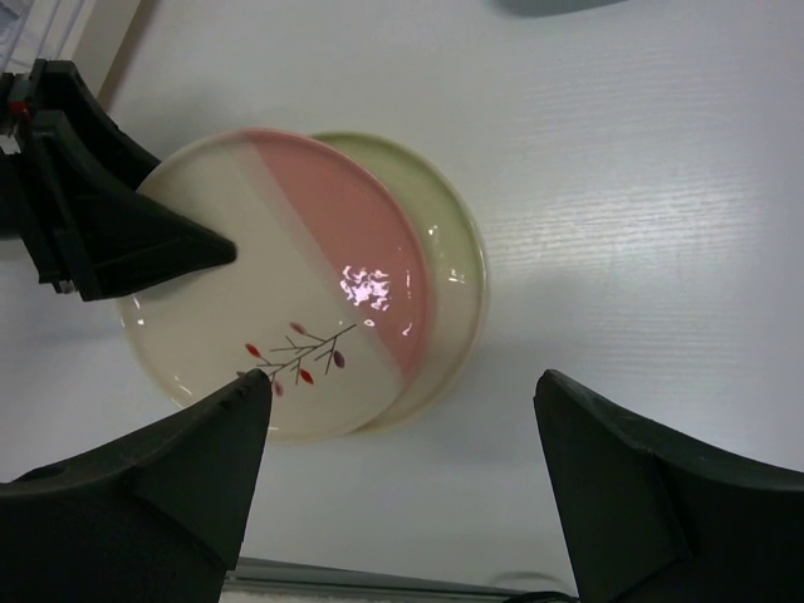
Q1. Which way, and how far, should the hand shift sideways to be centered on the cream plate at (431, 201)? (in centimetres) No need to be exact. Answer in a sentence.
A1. Centering the tool tip on the cream plate at (431, 201) calls for a sideways translation of 2 centimetres to the right.

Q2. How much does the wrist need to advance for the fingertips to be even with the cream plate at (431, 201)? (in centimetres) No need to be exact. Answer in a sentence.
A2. The forward distance from the fingertips along the tool axis to the cream plate at (431, 201) is 18 centimetres.

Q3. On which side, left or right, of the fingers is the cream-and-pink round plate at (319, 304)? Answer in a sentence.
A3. To grasp the cream-and-pink round plate at (319, 304), the jaws have to slide left.

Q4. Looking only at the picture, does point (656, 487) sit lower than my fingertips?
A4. Yes.

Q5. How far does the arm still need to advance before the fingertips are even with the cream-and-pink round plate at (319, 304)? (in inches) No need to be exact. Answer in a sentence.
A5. Moving straight along its axis, the tool tip reaches the level of the cream-and-pink round plate at (319, 304) after 5 inches.

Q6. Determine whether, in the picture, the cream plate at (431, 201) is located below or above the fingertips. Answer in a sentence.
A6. The cream plate at (431, 201) appears above the fingertips in the picture.

